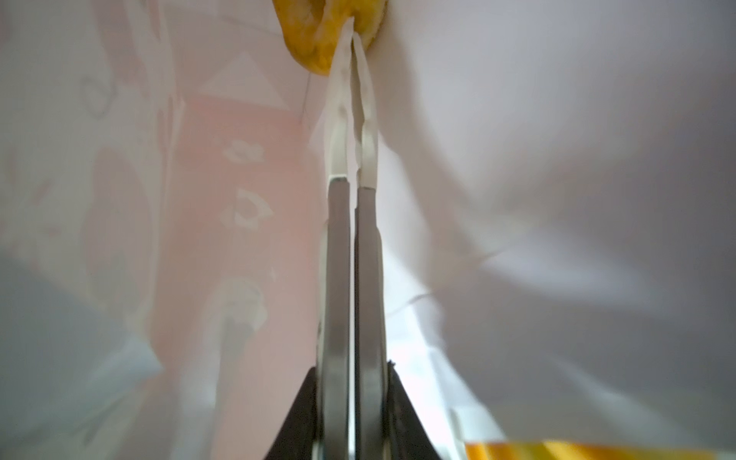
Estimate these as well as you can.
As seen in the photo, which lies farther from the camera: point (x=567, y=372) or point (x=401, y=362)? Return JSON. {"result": "point (x=401, y=362)"}
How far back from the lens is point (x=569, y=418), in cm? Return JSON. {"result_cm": 11.6}
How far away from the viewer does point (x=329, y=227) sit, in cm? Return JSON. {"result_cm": 8.1}
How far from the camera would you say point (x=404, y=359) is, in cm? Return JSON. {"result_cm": 18.8}
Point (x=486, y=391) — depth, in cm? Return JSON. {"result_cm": 14.3}
